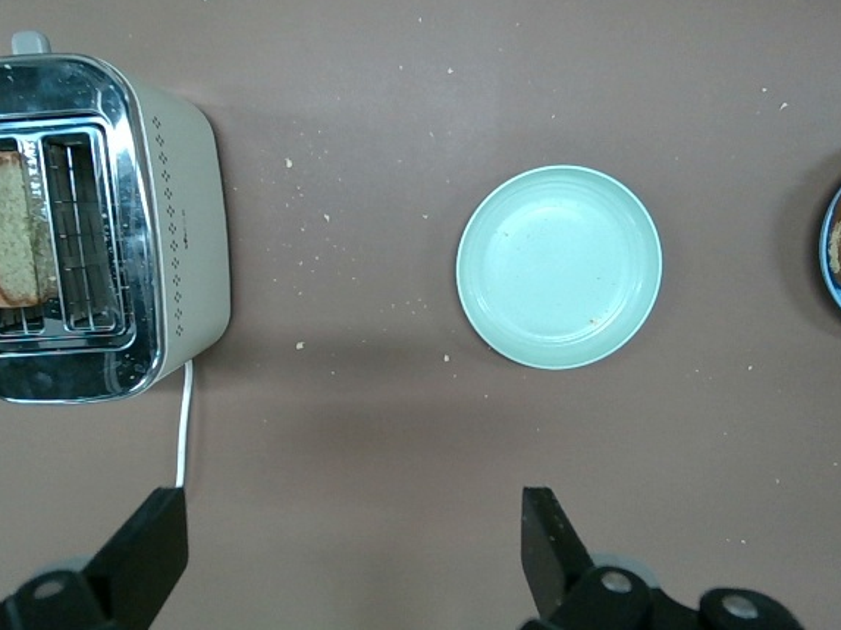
Which one, up or down in the camera frame, makes the tool point straight at the toaster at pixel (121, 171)? Format: JSON
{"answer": "up"}

If I'm looking through this camera, how far away is the bread slice at pixel (3, 240) (m)? Format: JSON
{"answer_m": 0.366}

I need to point straight at the pale green plate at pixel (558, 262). How much left/right, how much up/down (m)? Format: JSON Count right and up as positive.
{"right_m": 0.175, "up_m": 0.048}

The bread slice at pixel (3, 240): how far above or below the gripper axis, as the wrist camera sees it (m)? Format: JSON Count up as positive.
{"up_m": 0.073}

How far in the gripper's pointing direction does the pale green plate lie beyond the fingertips (m)? Format: JSON
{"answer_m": 0.407}

In the approach direction, what's the distance between the fingertips and the toaster (m)? Format: JSON
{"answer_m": 0.236}

Q: lateral offset of the bread slice at pixel (3, 240) from the end effector's fingertips. Give it in m. Format: JSON Positive means right.
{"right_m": -0.242}

